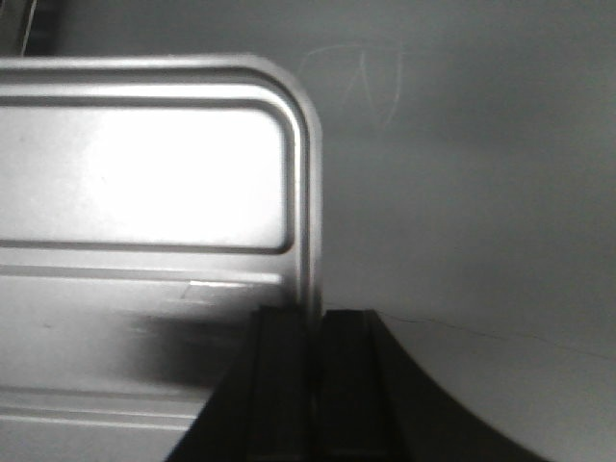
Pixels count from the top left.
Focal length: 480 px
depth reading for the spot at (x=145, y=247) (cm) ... 12.0
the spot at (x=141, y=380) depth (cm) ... 12.6
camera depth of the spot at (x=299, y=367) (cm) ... 9.1
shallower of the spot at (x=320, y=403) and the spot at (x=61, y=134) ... spot at (x=320, y=403)
